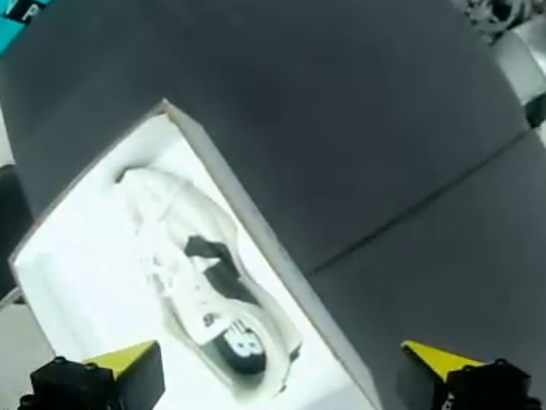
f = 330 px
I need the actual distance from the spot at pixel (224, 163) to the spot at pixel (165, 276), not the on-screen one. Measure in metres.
0.145 m
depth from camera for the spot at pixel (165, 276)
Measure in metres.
0.297 m
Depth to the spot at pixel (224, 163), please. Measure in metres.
0.373 m
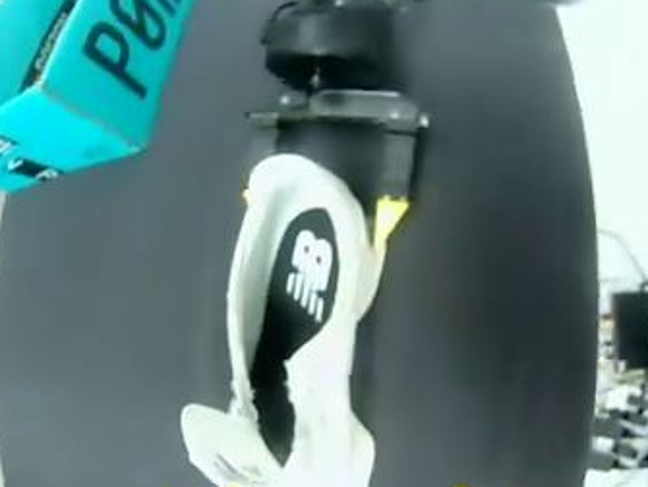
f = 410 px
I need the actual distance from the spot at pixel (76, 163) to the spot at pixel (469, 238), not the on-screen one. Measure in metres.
0.416 m
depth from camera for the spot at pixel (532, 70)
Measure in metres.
0.328 m
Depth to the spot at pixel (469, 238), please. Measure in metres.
0.305 m
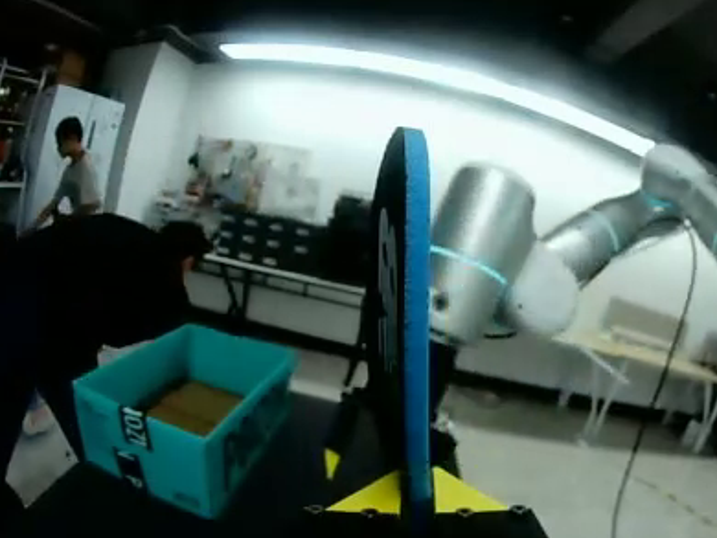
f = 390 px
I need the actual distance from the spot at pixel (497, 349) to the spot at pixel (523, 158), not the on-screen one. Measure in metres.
1.668 m
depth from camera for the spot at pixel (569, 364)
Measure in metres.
3.039 m
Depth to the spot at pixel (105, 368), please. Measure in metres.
0.582 m
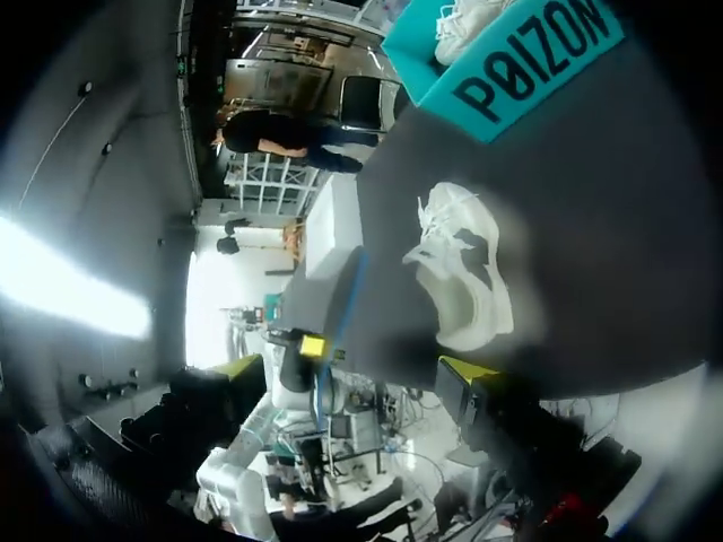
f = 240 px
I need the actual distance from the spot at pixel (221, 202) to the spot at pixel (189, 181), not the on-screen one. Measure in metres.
1.162 m
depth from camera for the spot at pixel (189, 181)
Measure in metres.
3.836 m
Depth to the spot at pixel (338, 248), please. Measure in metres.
0.750 m
